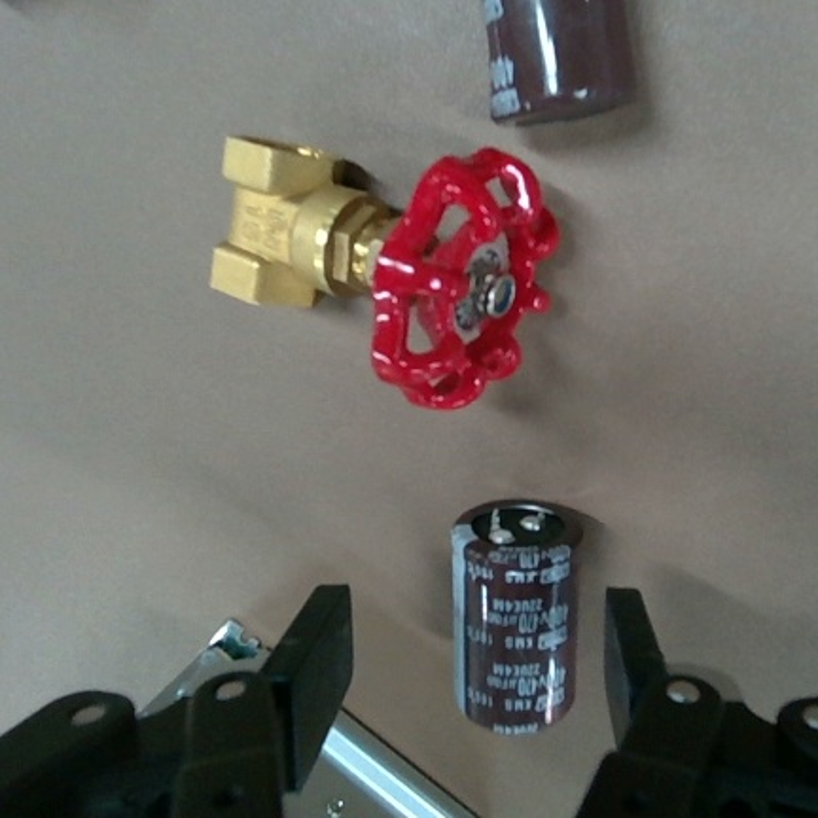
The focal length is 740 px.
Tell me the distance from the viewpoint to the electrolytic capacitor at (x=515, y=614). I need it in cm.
15.9
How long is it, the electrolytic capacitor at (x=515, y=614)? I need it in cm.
5.2
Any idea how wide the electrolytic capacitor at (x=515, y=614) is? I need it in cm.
2.8
